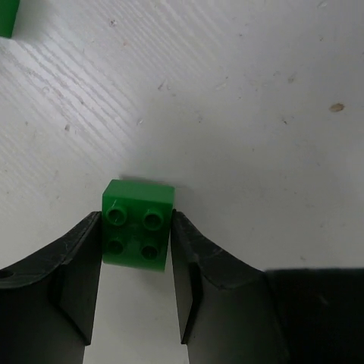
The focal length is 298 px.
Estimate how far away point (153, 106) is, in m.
0.141
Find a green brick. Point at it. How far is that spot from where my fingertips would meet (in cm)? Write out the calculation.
Where the fingertips would meet: at (135, 218), depth ≈ 14.9 cm
Green brick: at (138, 216), depth ≈ 13.3 cm
Forward = object depth − fingertip depth = 13.3 − 14.9 = -1.6 cm
Right of the fingertips ≈ 0.2 cm
Down from the fingertips ≈ -0.3 cm
Straight-line distance = √(forward² + right² + down²) = √((-1.6)² + 0.2² + (-0.3)²) = 1.6 cm
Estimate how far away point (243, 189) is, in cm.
15.0
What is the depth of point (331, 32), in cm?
12.3
